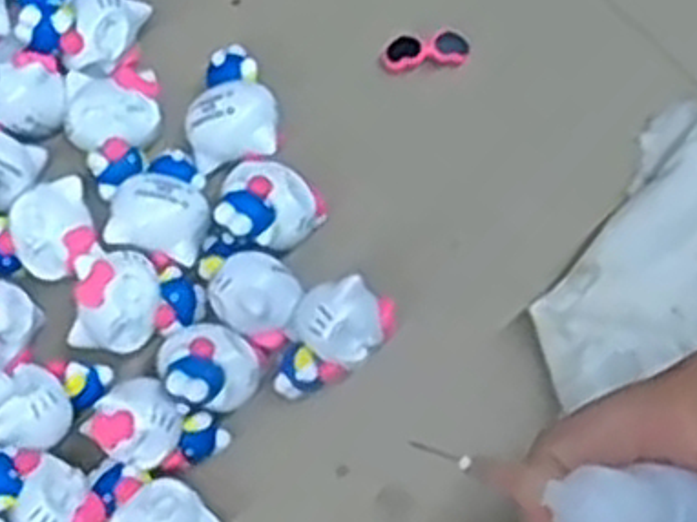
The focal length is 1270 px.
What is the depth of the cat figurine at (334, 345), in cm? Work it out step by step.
Edge pixels: (278, 394), (383, 296)
Actual size: about 3.6 cm
Apparent size = sqrt((383 - 278)^2 + (394 - 296)^2) = 144 px
Depth = focal length * actual size / apparent size = 1270 * 3.6 / 144 = 31.8 cm
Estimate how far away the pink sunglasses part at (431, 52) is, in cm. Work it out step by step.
Edge pixels: (380, 57), (470, 46)
Actual size: about 2.5 cm
Apparent size = sqrt((470 - 380)^2 + (57 - 46)^2) = 91 px
Depth = focal length * actual size / apparent size = 1270 * 2.5 / 91 = 34.9 cm
